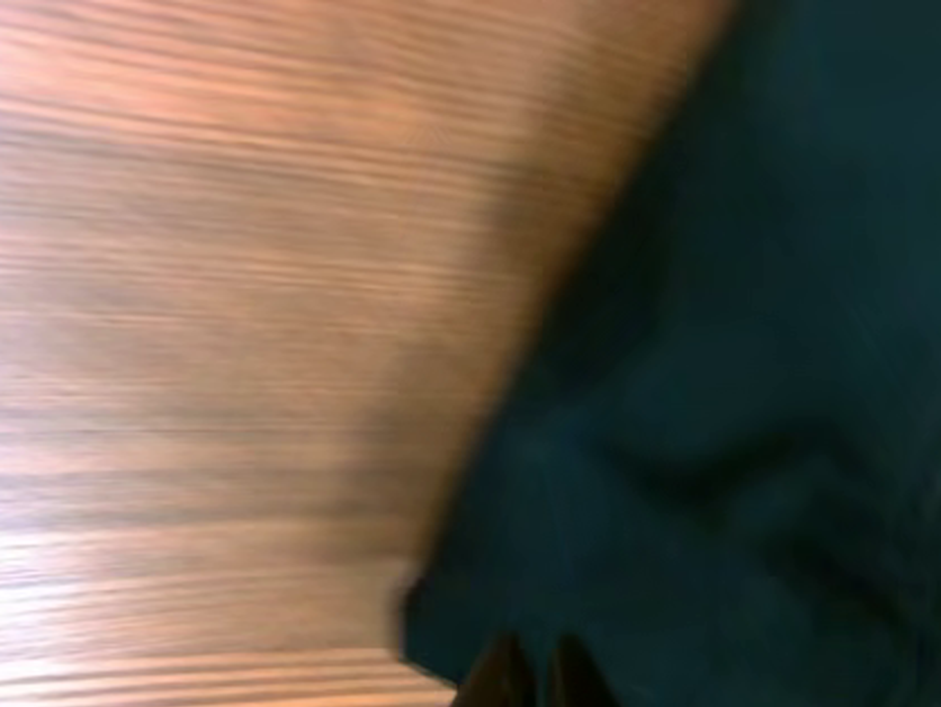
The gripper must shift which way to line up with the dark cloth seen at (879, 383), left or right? Right
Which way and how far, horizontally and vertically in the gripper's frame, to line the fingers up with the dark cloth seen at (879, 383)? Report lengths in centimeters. Right 10.5 cm, down 2.2 cm
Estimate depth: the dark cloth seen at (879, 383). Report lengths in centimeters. 22.9 cm
